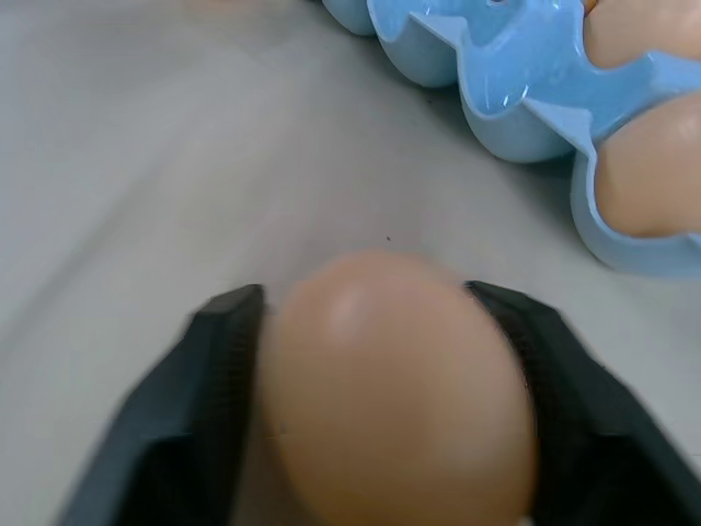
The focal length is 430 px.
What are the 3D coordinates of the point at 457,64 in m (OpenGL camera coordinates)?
(0.035, 0.061, -0.136)

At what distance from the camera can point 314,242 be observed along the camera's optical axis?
0.391ft

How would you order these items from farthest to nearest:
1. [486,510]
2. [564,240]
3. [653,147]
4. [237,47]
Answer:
[237,47] → [564,240] → [653,147] → [486,510]

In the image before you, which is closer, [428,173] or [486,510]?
[486,510]

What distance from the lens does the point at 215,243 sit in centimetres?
11.9

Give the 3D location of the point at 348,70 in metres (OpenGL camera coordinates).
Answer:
(0.002, 0.078, -0.178)

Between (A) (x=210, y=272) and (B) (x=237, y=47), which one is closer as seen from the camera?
(A) (x=210, y=272)

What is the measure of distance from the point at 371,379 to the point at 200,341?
2.8cm

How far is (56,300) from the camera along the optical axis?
0.349 ft

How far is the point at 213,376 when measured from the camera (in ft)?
0.212

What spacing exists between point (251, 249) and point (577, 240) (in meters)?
0.095

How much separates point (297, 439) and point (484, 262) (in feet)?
0.240

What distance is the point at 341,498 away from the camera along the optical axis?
0.210 ft

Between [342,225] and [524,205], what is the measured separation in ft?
0.192

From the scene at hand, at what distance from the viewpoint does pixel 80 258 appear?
115 millimetres

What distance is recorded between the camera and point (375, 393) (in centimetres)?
6.7

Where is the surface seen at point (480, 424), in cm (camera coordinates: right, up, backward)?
(2.1, -2.5, -6.5)

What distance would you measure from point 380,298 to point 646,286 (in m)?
0.087

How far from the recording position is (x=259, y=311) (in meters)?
0.090

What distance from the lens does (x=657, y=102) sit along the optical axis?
0.118 metres

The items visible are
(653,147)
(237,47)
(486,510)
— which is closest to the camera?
(486,510)

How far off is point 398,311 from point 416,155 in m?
0.088
